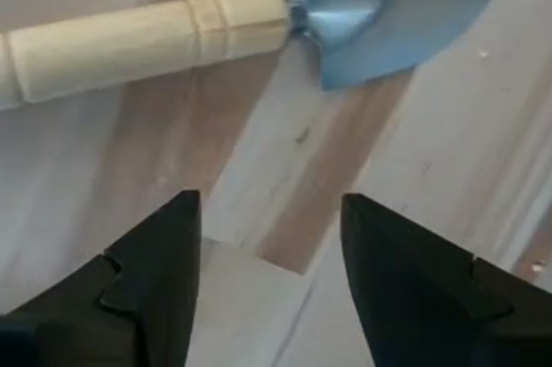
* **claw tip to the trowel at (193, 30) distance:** 4.9 cm
